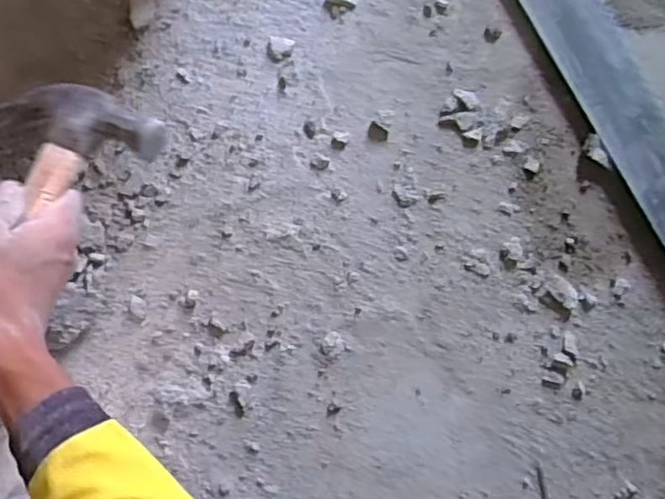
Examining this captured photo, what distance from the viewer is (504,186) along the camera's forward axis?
54.1cm

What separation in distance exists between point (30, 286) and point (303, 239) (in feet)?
0.726

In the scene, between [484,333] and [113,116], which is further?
[484,333]

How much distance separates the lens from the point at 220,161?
536 millimetres

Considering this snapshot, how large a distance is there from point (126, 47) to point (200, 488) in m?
0.371

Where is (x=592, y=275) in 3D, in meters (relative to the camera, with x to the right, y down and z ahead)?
(0.217, 0.023, 0.534)

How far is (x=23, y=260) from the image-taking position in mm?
384

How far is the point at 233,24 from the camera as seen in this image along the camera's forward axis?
0.546 metres

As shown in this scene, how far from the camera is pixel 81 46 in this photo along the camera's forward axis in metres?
0.534

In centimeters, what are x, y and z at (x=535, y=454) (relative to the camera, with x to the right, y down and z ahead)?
(17.0, 17.2, 52.1)

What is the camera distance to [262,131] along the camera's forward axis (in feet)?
1.767

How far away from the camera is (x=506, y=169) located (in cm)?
54.3

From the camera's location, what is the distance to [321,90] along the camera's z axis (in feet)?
1.788

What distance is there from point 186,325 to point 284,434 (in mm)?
122

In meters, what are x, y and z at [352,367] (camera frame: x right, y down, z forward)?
(0.017, 0.100, 0.524)

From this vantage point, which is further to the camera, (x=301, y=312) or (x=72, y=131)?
(x=301, y=312)

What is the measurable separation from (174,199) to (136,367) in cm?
14.4

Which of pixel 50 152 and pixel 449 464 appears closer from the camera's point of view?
pixel 50 152

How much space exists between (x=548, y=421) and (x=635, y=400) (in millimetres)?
72

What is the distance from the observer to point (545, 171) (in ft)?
1.781

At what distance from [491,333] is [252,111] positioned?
27.3 centimetres
